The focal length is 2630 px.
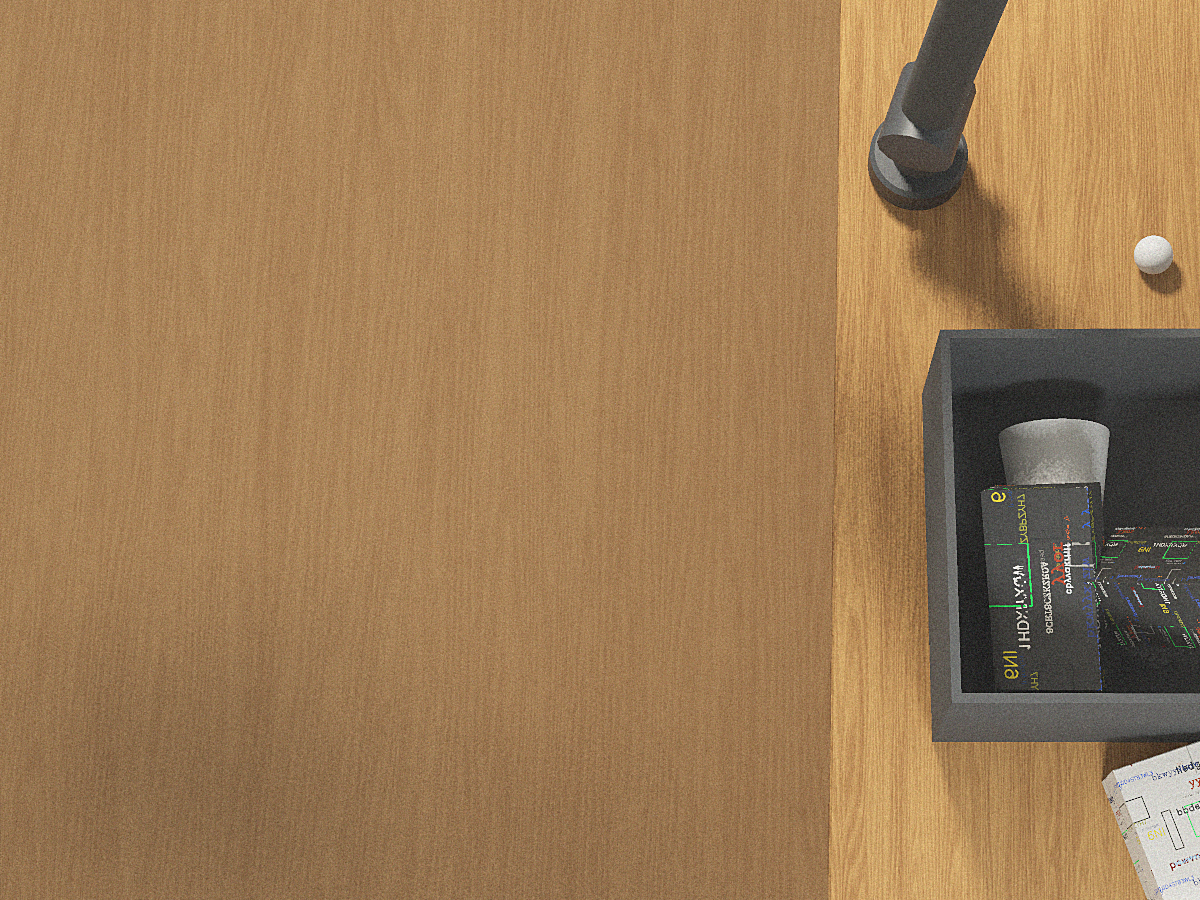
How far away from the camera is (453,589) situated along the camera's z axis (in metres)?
3.05

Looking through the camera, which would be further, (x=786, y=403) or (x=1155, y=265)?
(x=786, y=403)

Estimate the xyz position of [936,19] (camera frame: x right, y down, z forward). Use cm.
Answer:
(25.6, -32.7, 200.0)

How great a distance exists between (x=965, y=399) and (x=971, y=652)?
218mm

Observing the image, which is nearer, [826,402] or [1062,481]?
[1062,481]

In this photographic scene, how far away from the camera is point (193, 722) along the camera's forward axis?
3014mm

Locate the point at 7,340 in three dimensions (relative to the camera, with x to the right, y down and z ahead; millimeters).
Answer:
(-710, -131, 3152)

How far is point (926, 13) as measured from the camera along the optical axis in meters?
2.35

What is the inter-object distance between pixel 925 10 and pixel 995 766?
26.80 inches

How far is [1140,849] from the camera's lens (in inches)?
82.09

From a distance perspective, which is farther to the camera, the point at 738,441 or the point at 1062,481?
the point at 738,441

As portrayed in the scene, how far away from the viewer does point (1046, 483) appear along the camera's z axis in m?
2.13

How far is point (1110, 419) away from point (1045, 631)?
230mm

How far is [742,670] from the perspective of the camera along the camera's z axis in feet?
9.88

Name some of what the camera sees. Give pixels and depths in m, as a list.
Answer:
- ball [1153, 254]: 2.243 m

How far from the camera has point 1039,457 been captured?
2.14 m

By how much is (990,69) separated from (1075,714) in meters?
0.61

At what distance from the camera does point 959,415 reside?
2238 millimetres
